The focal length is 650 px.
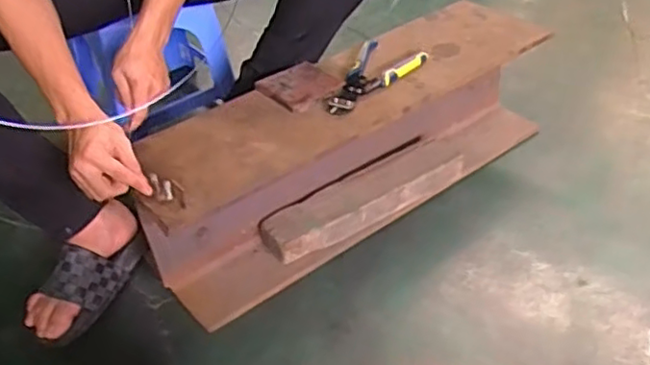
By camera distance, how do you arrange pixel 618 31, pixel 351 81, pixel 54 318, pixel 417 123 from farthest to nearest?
pixel 618 31
pixel 417 123
pixel 351 81
pixel 54 318

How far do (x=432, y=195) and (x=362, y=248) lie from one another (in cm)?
15.7

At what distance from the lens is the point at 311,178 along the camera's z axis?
1053mm

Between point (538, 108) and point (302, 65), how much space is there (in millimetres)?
515

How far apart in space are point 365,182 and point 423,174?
9.4cm

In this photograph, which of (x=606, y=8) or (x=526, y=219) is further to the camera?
(x=606, y=8)

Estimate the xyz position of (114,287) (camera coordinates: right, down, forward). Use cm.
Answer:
(-30.9, 15.5, 95.6)

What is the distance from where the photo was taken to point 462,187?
3.603 ft

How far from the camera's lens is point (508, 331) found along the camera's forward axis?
865mm

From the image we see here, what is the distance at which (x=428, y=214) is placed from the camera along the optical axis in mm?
1063

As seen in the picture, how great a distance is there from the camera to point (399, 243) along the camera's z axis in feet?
3.346

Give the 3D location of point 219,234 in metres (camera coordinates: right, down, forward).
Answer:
(-0.157, 0.078, 0.969)

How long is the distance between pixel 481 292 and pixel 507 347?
0.326ft

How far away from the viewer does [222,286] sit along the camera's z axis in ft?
3.168

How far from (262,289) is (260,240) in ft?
0.295

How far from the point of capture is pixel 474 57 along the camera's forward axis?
1.035 meters

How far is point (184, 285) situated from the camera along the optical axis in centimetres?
94.0

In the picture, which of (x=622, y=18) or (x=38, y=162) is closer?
(x=38, y=162)

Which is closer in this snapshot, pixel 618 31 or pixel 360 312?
pixel 360 312

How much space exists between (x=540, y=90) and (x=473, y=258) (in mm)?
495

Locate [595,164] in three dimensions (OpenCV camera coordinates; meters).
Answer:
(0.476, -0.031, 1.148)

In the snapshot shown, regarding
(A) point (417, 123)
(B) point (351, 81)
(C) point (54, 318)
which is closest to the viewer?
(C) point (54, 318)

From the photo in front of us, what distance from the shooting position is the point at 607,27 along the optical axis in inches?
58.09
